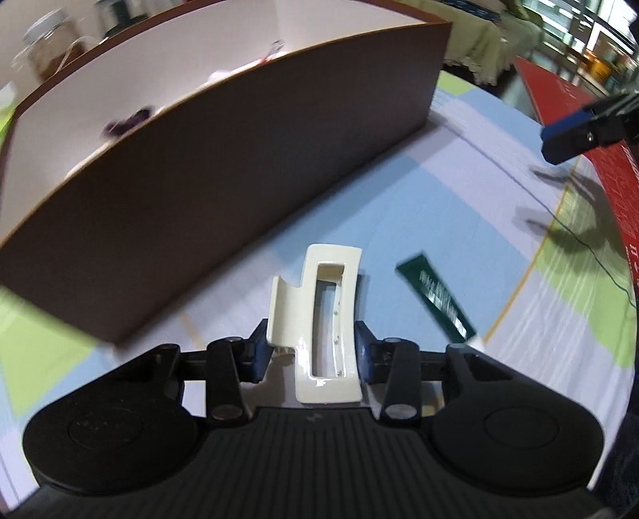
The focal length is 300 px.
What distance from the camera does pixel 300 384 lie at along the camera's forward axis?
0.127 meters

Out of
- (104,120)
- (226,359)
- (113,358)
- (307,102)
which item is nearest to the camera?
(226,359)

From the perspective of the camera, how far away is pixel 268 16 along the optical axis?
0.956ft

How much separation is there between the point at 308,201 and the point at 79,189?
0.514 ft

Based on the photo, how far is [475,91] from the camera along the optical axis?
0.314m

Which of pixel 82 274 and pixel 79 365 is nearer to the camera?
pixel 82 274

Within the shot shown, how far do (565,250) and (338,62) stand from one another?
24.4 centimetres

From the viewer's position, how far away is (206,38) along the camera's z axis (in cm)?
26.6

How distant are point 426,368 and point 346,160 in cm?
16.5

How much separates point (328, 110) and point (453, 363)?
14.6cm

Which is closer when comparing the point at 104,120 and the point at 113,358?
the point at 113,358

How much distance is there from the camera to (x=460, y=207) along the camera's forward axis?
0.219m

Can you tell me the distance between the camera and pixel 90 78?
0.202 m

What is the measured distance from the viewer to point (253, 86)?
0.376 ft

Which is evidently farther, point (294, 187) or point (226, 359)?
point (294, 187)

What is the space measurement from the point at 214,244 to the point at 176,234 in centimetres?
3.1

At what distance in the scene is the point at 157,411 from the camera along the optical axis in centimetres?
5.3

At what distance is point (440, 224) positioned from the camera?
21.1 centimetres

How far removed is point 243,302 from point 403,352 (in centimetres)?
11.8

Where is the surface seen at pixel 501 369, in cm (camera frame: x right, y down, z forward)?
(5.6, 3.4, 7.0)

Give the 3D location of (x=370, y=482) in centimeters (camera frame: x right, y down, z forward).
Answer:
(0.9, 3.8, 3.8)

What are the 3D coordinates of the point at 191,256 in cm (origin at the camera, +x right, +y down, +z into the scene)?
(-7.2, 0.1, 16.6)

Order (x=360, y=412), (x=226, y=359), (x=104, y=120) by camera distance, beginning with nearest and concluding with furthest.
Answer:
(x=360, y=412)
(x=226, y=359)
(x=104, y=120)
